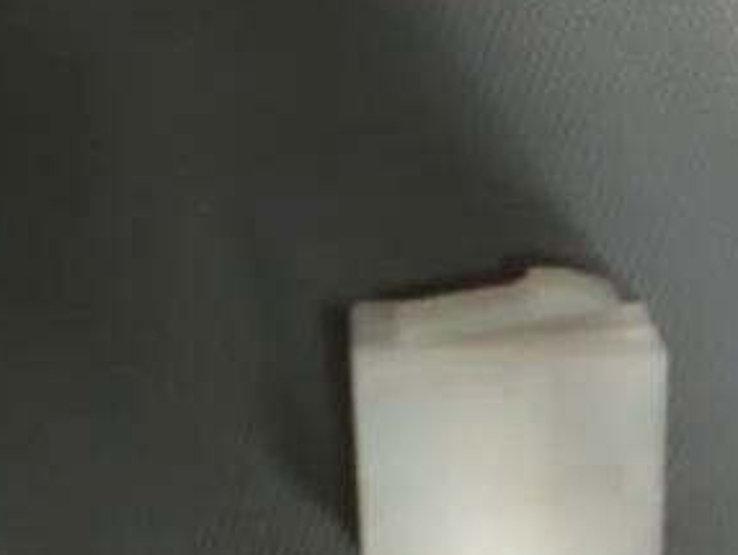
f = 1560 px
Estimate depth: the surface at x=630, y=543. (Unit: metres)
Approximately 0.128 metres
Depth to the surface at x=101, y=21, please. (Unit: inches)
Approximately 4.8 inches
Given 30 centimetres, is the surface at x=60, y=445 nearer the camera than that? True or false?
True
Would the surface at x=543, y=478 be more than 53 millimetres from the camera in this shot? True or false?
True
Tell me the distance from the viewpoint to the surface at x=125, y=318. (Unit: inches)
Approximately 5.2 inches
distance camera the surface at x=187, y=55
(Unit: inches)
Approximately 4.9 inches
